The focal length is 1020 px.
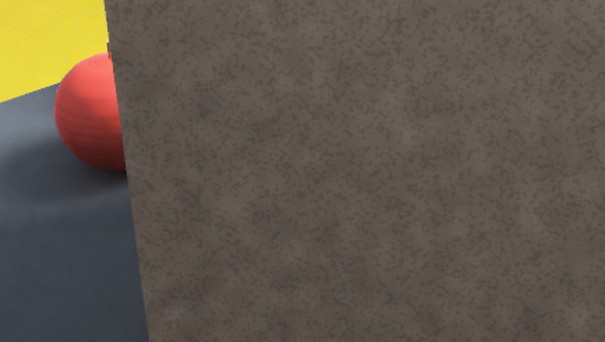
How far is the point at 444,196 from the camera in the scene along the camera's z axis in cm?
27.3

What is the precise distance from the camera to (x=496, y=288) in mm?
285

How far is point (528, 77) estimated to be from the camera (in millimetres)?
251

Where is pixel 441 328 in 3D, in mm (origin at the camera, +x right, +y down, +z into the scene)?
(41, 46, 295)

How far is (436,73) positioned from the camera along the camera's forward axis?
25.5 cm

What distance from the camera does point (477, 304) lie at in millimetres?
288

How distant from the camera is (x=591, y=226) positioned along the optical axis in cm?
26.9

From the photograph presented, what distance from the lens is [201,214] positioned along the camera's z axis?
290mm

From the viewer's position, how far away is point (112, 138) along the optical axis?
0.548 m

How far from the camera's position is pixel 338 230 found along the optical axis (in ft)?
0.933

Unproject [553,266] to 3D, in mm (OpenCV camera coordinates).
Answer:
(69, 26, 278)

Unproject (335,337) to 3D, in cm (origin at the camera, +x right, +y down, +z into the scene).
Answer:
(1.0, 5.0, 30.4)
